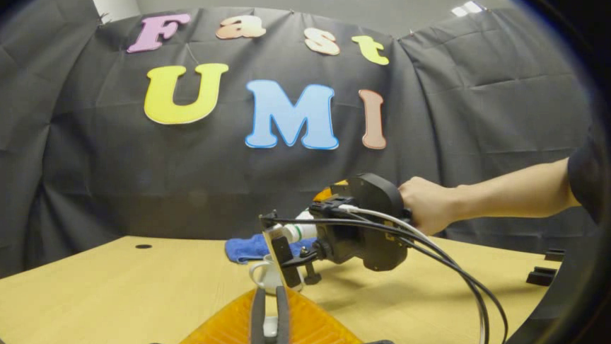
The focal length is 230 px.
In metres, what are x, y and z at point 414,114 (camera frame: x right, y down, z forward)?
(0.607, -0.360, 1.084)

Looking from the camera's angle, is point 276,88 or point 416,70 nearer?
point 276,88

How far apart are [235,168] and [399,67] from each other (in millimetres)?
1187

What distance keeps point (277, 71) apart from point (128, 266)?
1.017 m

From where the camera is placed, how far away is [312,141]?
0.904m

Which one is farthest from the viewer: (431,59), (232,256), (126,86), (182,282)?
(431,59)

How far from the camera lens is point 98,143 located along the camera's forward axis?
62.1 centimetres

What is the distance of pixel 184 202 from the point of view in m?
0.736

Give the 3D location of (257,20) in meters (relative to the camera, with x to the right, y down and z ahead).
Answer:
(-0.211, -0.977, 0.966)

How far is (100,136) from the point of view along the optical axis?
2.052ft

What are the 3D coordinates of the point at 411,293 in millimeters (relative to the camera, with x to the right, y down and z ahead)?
(219, 254, 338)

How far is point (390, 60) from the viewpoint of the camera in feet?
3.875

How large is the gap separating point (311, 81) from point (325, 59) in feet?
0.698

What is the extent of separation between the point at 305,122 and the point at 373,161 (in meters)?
0.372

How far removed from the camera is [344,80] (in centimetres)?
102.1

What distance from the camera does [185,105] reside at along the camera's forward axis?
769mm

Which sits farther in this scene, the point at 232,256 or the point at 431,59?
the point at 431,59

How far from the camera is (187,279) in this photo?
1.245 ft

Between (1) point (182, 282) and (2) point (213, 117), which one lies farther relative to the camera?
(2) point (213, 117)

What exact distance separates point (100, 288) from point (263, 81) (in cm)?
98.9

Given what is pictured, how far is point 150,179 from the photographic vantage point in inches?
27.40

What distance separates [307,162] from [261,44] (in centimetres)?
71.7

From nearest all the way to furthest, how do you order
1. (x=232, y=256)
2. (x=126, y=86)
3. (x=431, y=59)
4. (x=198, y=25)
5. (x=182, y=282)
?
(x=182, y=282) < (x=232, y=256) < (x=126, y=86) < (x=198, y=25) < (x=431, y=59)
